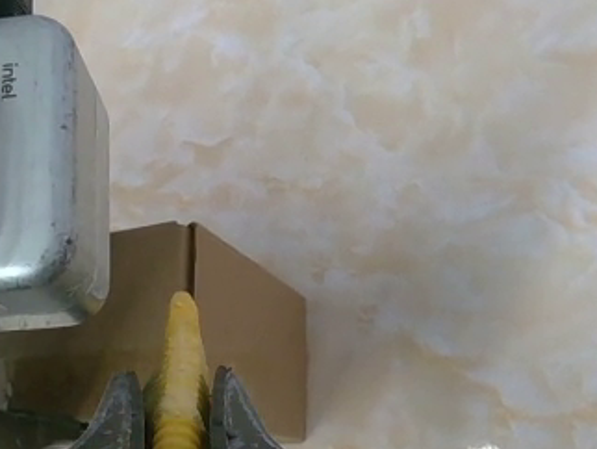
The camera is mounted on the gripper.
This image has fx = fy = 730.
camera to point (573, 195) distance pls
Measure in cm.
28.6 cm
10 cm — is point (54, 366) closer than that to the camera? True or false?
False
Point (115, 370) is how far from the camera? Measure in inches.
8.3 in
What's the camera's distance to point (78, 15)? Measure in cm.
41.5 cm
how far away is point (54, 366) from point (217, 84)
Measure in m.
0.186 m
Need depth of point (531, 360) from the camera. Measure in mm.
271 mm
